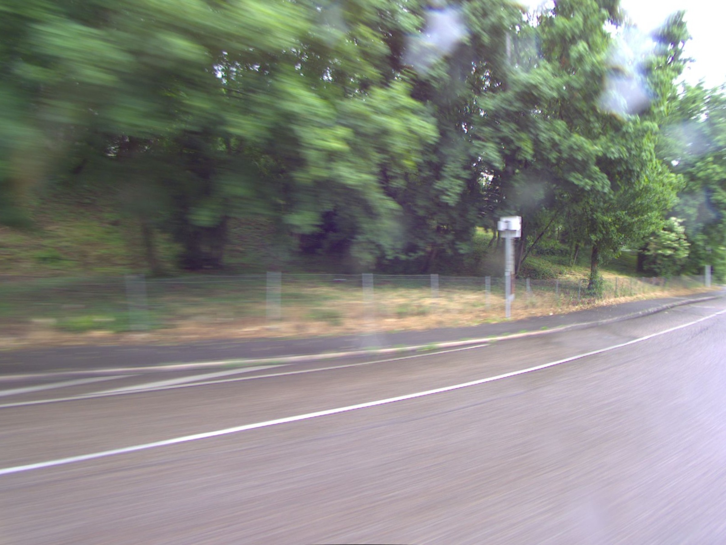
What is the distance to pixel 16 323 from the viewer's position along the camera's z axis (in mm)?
8013

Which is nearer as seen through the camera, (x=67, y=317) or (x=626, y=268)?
(x=67, y=317)

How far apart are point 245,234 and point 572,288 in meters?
15.4

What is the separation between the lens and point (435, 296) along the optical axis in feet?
45.7

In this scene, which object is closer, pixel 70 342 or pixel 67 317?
pixel 70 342

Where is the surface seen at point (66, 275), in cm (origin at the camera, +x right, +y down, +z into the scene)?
(-827, 8, 1245)

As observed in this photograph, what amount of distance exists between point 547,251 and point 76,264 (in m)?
25.8

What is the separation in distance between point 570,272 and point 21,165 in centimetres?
2546

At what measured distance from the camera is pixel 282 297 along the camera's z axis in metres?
11.8

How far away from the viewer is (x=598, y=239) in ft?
68.2

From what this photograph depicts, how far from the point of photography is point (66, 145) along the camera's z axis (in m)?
9.33

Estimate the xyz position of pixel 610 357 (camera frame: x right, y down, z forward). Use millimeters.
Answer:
(4707, 1556, 8481)

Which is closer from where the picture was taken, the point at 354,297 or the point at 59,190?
the point at 354,297

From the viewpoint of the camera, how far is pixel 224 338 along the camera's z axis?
9.00 m

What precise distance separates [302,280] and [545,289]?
10.4 m

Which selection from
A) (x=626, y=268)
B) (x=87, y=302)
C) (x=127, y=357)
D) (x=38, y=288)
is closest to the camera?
(x=127, y=357)

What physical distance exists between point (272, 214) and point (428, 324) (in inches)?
192

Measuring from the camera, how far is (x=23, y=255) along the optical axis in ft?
45.3

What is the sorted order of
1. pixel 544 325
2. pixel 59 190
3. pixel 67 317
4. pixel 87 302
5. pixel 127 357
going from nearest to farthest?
pixel 127 357
pixel 67 317
pixel 87 302
pixel 544 325
pixel 59 190

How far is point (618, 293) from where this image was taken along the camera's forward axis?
23.6m

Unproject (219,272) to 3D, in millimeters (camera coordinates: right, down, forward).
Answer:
(-4586, -9, 14322)

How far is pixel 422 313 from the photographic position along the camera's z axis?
12343mm

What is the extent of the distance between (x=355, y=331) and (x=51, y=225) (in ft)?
46.2
